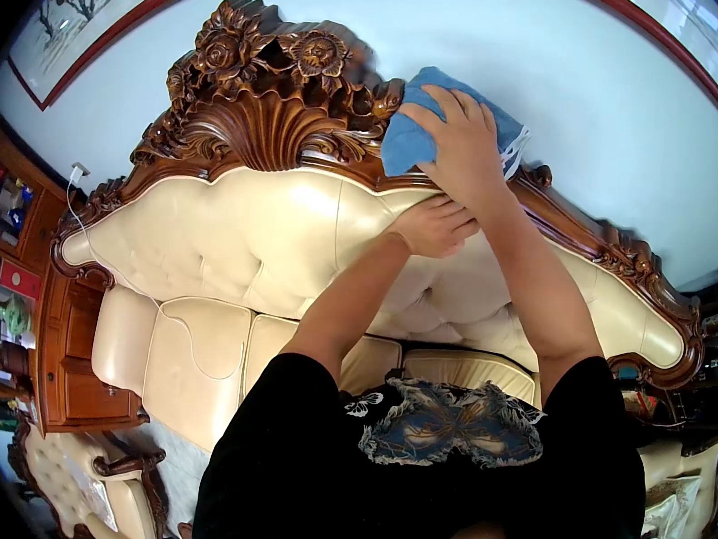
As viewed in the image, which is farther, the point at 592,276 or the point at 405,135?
the point at 592,276

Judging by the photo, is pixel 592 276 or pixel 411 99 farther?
pixel 592 276

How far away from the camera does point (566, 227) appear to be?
1.447 ft

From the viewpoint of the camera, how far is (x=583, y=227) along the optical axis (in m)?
0.438

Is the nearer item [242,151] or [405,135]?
[405,135]

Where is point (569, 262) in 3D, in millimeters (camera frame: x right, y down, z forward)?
(461, -14, 485)

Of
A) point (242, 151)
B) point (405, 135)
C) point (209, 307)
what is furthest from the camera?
point (209, 307)

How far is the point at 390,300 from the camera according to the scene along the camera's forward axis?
1.945 feet

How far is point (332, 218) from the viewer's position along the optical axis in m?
0.477

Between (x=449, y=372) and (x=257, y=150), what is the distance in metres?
0.857

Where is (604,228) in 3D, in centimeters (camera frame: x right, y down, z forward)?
(55.7, -9.4, 44.5)

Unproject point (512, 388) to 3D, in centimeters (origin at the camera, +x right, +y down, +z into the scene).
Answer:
(52.8, 41.8, 80.0)

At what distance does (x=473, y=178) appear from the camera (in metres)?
0.279

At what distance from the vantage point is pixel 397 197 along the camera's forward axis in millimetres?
468

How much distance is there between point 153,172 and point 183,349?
27.88 inches

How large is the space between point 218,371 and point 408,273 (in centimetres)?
86.4

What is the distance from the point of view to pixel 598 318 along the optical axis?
1.632ft

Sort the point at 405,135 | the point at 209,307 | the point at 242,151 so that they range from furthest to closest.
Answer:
the point at 209,307
the point at 242,151
the point at 405,135

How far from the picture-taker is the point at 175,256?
0.698 meters

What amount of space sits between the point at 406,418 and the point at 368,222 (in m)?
0.335

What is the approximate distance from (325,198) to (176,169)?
1.275 ft

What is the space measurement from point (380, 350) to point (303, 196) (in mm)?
592

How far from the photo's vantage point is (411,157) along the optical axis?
1.004 feet
